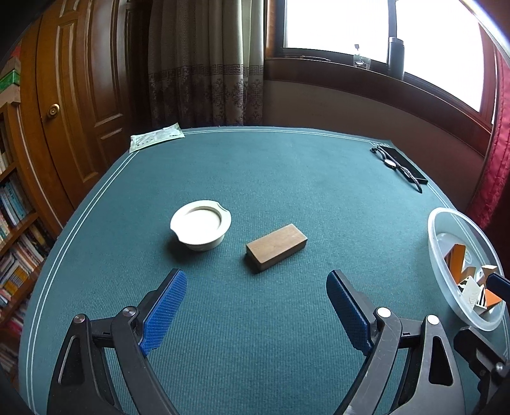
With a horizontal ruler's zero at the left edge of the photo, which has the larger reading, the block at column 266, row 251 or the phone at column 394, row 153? The phone
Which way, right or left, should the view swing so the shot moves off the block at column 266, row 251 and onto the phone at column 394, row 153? Right
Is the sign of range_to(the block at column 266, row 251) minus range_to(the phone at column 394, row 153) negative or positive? Negative
